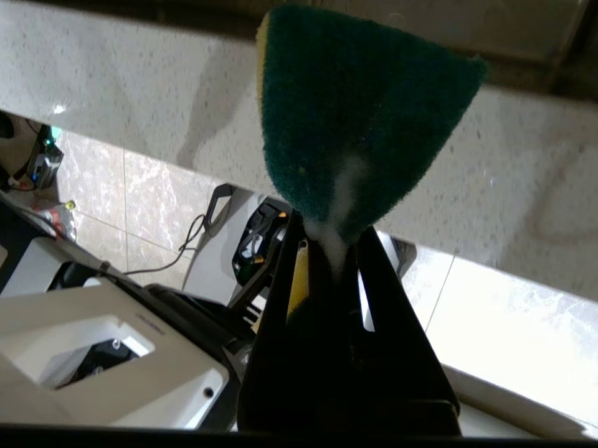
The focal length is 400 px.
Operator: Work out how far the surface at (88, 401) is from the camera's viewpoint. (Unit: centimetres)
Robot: 27.1 centimetres
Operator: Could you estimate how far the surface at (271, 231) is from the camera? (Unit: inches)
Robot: 43.6 inches
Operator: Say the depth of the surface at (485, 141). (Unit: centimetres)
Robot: 22.7 centimetres
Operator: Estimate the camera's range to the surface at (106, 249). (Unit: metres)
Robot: 1.720 metres
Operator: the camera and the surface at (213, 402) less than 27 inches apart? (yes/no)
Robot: yes
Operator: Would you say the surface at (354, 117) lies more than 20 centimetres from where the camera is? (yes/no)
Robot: no
